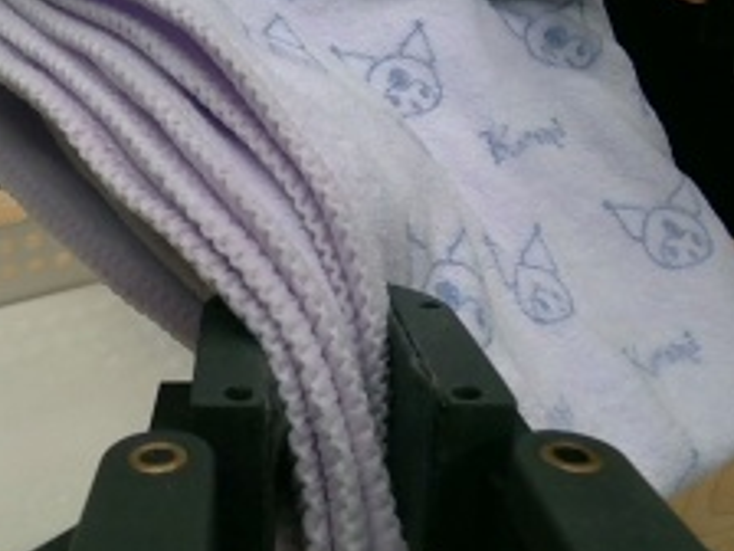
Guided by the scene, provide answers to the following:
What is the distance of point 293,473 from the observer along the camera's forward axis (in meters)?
0.09

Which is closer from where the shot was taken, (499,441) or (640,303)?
(499,441)

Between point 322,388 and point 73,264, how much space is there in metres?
0.33

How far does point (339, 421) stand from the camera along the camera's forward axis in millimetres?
88

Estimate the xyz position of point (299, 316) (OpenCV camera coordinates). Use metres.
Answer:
(-0.009, 0.005, 0.089)

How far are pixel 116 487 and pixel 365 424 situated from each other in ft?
0.12

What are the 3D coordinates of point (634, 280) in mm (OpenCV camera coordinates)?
(62, 1, 182)

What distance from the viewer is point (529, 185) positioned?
0.18 m

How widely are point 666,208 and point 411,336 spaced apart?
12.9 centimetres

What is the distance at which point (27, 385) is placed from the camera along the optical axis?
323 millimetres

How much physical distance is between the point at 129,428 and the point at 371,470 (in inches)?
10.18

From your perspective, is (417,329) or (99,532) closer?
(99,532)

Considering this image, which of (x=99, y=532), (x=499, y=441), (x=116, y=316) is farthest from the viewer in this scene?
(x=116, y=316)

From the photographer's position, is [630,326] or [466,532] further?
[630,326]

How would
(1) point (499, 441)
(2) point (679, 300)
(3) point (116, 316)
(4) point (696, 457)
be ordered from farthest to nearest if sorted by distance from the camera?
(3) point (116, 316)
(2) point (679, 300)
(4) point (696, 457)
(1) point (499, 441)

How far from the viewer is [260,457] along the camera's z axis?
75mm

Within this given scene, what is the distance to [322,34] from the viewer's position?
16.9 cm

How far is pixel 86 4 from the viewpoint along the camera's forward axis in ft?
0.31

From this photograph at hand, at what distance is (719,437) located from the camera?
0.17 meters

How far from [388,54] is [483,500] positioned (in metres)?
0.12

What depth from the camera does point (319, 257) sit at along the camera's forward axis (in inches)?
3.73

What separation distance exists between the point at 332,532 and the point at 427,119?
111mm

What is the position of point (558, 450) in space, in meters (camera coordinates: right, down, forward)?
(0.019, 0.018, 0.076)
